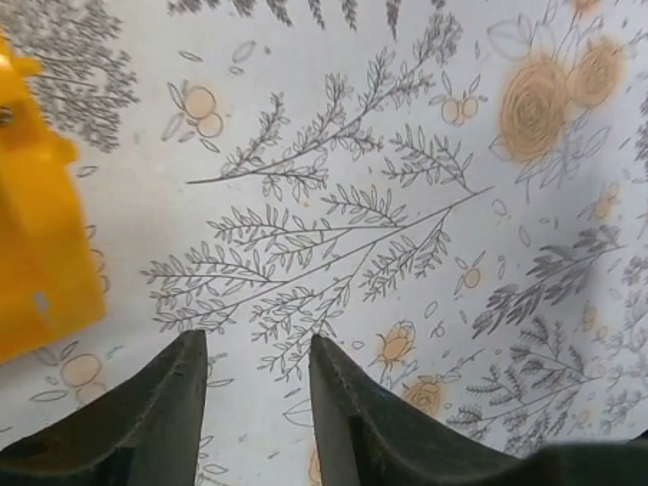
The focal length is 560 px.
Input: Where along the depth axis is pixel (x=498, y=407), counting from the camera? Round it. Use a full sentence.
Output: Seen from the camera, pixel (x=498, y=407) lies at a depth of 30 cm.
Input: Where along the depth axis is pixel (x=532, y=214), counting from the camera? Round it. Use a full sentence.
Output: Seen from the camera, pixel (x=532, y=214) lies at a depth of 28 cm.
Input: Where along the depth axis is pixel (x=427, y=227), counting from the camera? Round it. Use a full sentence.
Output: Seen from the camera, pixel (x=427, y=227) lies at a depth of 24 cm.
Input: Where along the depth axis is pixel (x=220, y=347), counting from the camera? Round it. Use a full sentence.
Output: Seen from the camera, pixel (x=220, y=347) lies at a depth of 20 cm.
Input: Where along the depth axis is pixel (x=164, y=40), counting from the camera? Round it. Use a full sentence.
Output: Seen from the camera, pixel (x=164, y=40) lies at a depth of 17 cm.
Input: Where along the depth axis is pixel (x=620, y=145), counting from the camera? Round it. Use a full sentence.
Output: Seen from the camera, pixel (x=620, y=145) lies at a depth of 30 cm.
